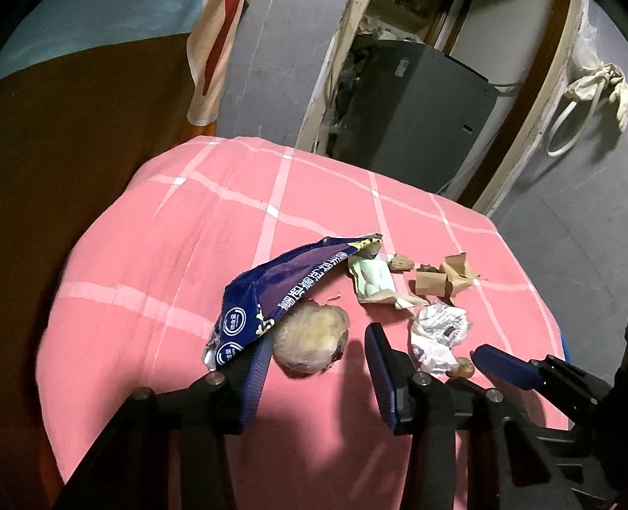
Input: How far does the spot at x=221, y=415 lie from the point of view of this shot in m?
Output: Somewhere near 0.063 meters.
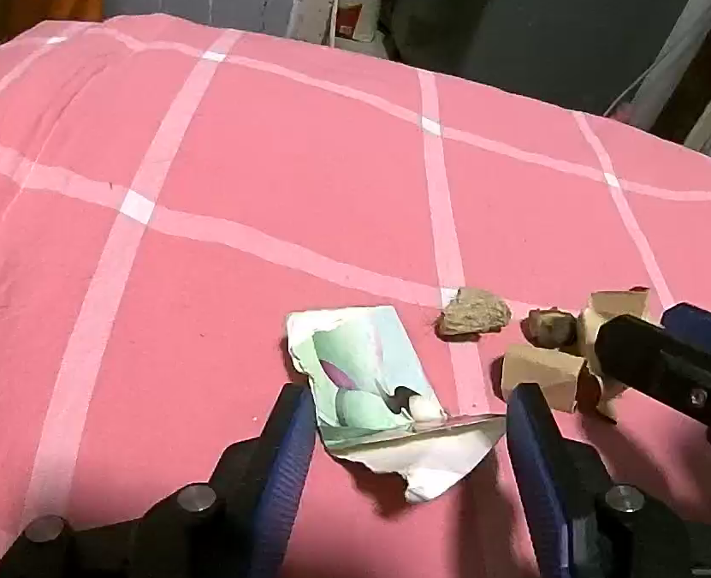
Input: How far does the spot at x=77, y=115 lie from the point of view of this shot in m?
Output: Somewhere near 0.159 meters.
